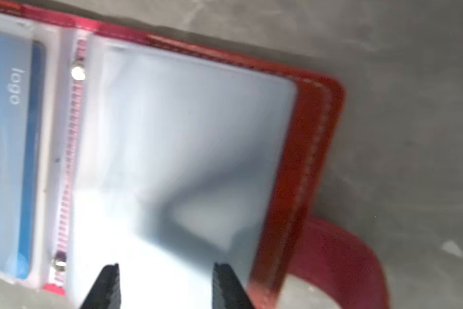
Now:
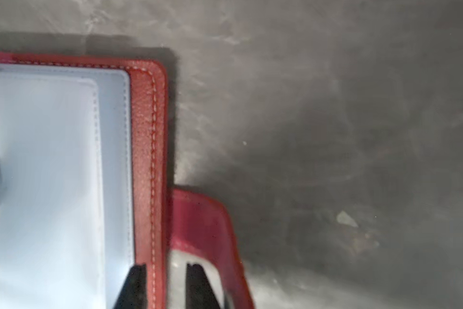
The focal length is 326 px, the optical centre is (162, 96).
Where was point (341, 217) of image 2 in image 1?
[448, 246]
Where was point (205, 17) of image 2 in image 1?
[343, 16]
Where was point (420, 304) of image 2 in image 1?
out of view
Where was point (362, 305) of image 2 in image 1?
out of view
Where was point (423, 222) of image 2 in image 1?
out of view
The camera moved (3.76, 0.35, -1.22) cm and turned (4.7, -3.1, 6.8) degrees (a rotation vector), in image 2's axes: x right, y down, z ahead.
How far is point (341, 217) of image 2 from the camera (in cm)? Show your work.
Match in image 1: (448, 246)
Lens distortion: small, but non-square pixels can throw off triangulation
Estimated depth ≈ 9.7 cm
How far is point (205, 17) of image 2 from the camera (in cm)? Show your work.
Match in image 1: (343, 16)
Lens distortion: small
With the camera's turn undone = (343, 16) rotated by (-4.7, 3.1, -6.8) degrees = (353, 20)
Shift in x = 353 - 205 = 148 px
Pixels from centre = 353 - 162 = 191 px
Depth = (focal length × move right - pixels from centre × move ahead) / shift = (326 × 3.76 - 191 × (-1.22)) / 148 = (1225.76 - (-233.02)) / 148 = 1458.78 / 148 = 9.9 cm
